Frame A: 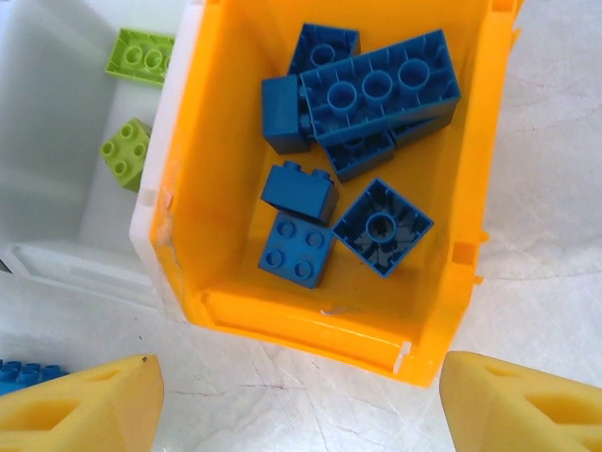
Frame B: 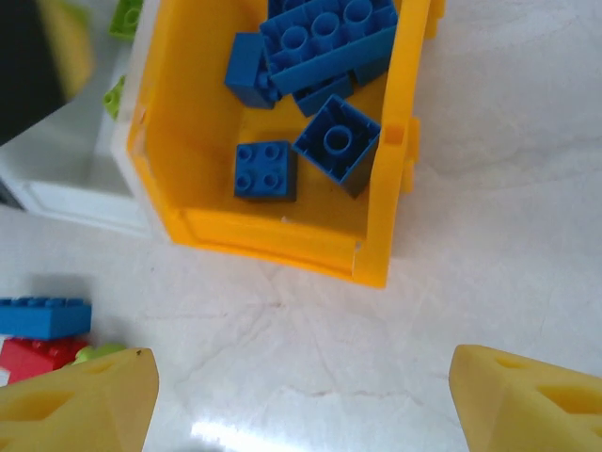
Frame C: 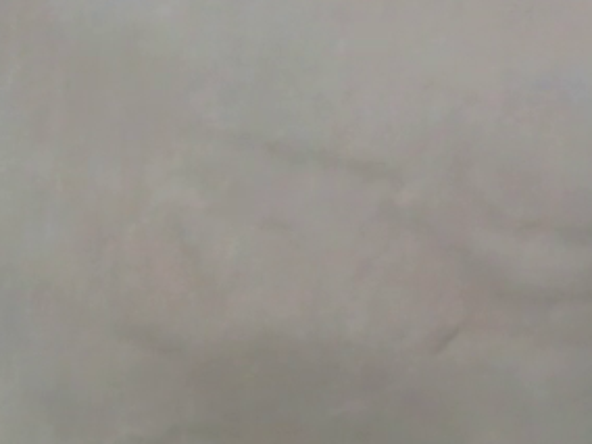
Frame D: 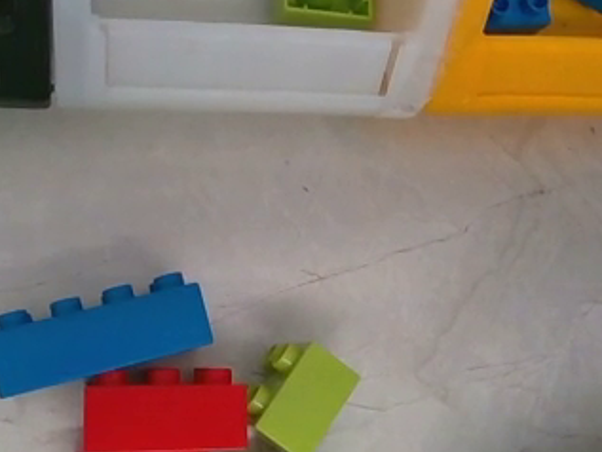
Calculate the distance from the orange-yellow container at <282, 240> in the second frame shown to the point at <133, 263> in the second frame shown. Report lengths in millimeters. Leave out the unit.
134

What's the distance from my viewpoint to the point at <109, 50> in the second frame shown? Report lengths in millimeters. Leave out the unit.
275

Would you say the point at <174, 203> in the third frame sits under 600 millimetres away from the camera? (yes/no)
Yes.

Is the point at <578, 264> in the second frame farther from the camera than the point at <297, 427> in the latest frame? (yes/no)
No.

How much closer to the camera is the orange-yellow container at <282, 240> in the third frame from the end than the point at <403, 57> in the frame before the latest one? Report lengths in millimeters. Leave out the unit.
137

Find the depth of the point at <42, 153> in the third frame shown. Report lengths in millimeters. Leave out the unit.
292

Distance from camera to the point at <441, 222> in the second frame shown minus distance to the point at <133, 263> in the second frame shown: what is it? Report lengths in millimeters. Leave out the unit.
-61

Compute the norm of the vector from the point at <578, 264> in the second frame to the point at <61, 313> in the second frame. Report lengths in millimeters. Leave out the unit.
298

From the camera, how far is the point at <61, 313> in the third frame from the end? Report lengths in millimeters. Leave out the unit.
240

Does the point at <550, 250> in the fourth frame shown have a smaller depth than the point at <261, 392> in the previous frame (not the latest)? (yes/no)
No.

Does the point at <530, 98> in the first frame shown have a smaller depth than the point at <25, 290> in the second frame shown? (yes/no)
Yes.

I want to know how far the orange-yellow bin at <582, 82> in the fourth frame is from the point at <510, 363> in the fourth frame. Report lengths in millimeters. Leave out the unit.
103

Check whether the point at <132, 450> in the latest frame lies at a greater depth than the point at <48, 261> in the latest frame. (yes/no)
No.

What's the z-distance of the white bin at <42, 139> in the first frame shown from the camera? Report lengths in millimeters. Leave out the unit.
213

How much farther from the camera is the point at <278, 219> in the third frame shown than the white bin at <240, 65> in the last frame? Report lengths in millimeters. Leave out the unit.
39

